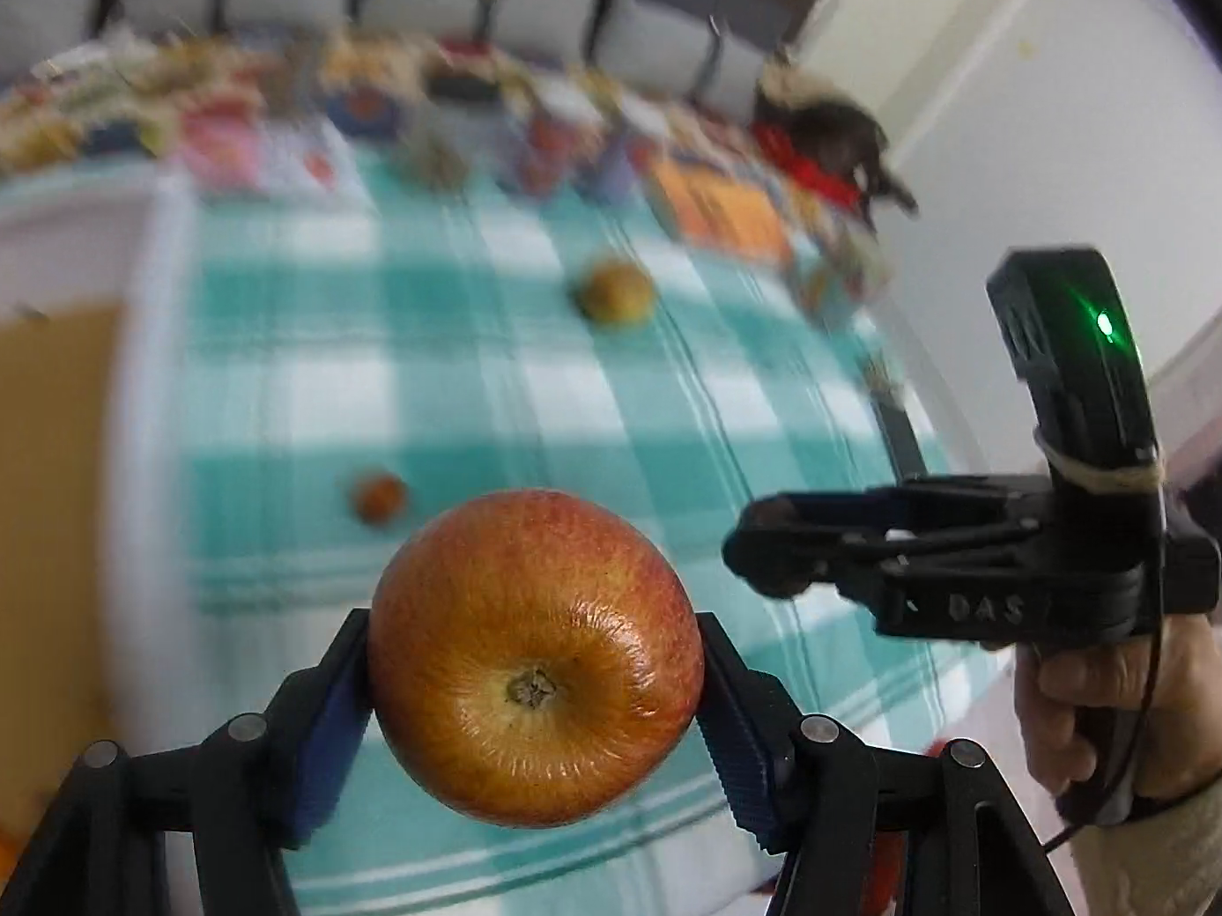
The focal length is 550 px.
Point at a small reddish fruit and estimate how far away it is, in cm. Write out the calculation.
Pixel: (380, 497)
Endpoints: (352, 499), (407, 499)
Apparent size = 407 - 352 = 55 px
True size: about 3.2 cm
Distance from the camera = focal length * true size / apparent size = 550 * 3.2 / 55 = 32.0 cm
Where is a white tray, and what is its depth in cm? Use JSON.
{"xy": [155, 423], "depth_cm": 28.6}
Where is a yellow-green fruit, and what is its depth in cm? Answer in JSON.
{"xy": [616, 294], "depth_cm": 42.4}
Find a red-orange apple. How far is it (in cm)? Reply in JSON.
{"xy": [535, 661], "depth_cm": 7.9}
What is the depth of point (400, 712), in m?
0.081
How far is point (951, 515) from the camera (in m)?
0.165
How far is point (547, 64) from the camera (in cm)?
100.6
